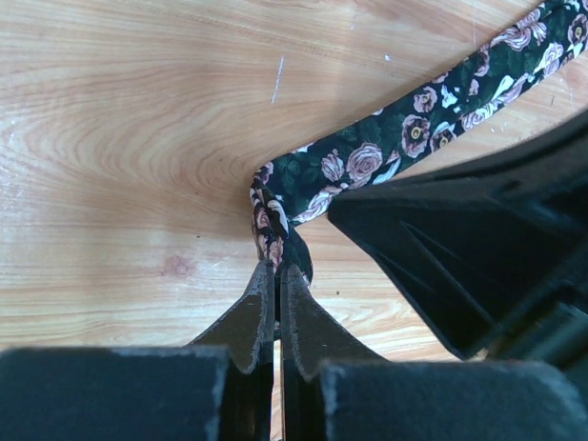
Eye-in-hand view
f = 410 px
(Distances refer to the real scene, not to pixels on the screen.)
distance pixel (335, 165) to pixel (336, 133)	2 centimeters
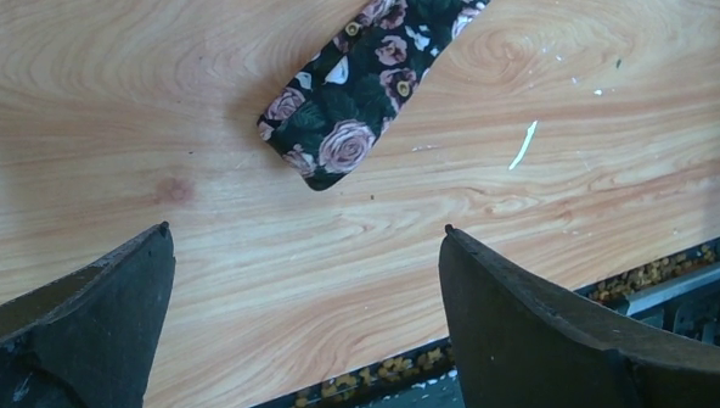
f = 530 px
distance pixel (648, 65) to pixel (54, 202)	37 centimeters
